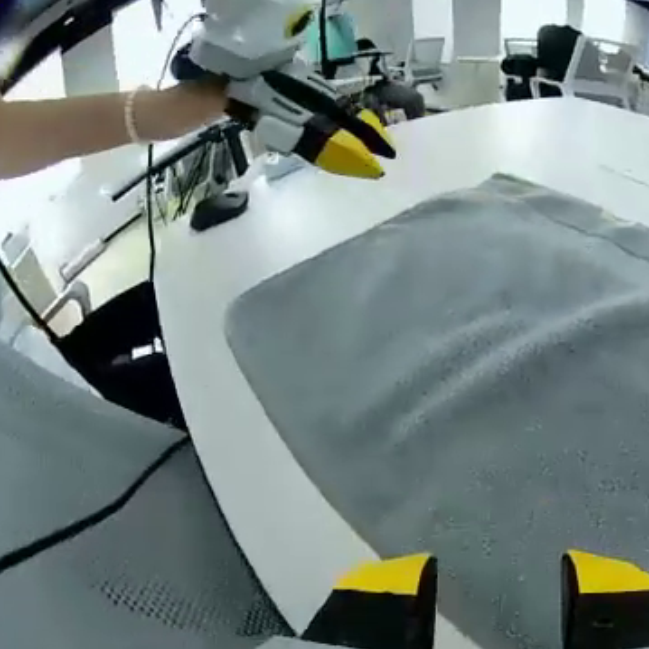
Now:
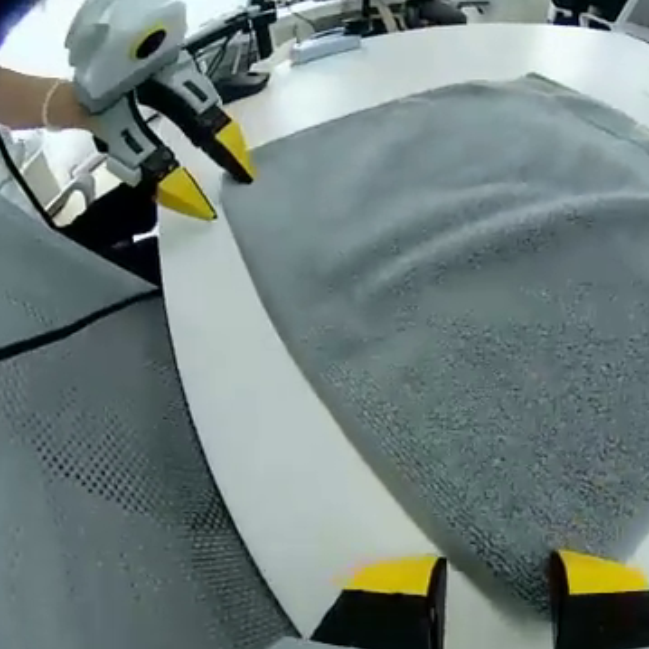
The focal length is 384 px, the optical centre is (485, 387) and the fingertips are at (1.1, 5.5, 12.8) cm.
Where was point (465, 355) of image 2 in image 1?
[481, 494]
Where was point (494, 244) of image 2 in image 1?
[492, 387]
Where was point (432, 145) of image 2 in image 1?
[418, 279]
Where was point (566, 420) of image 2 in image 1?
[574, 535]
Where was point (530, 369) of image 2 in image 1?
[538, 498]
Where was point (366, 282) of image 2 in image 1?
[385, 439]
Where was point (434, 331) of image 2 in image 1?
[452, 477]
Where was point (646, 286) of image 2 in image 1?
[630, 400]
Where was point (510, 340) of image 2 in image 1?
[517, 475]
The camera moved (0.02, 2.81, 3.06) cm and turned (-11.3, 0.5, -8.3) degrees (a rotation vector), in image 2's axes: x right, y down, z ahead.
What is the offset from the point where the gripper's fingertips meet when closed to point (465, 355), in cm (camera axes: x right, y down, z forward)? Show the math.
Same point in image 1: (481, 494)
Lens distortion: too large to triangulate
Depth by eye ≈ 15.3 cm
Right of the camera = (x − centre x) × depth / focal length = (465 − 485) × 15.3 / 384 = -0.8 cm
Down from the camera = (y − centre y) × depth / focal length = (355 − 387) × 15.3 / 384 = -1.3 cm
From the fingertips = (right, down, depth) − fingertips = (-0.8, -1.3, 15.3) − (1.1, 5.5, 12.8) = (-1.9, -6.8, 2.5) cm
Is that point where the fingertips would close? no
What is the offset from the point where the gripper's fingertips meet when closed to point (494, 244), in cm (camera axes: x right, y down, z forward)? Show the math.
Same point in image 1: (492, 387)
Lens distortion: too large to triangulate
Depth by eye ≈ 18.2 cm
Right of the camera ≈ 0.4 cm
Down from the camera ≈ -7.1 cm
From the fingertips = (right, down, depth) − fingertips = (0.4, -7.1, 18.2) − (1.1, 5.5, 12.8) = (-0.7, -12.6, 5.4) cm
Is that point where the fingertips would close? no
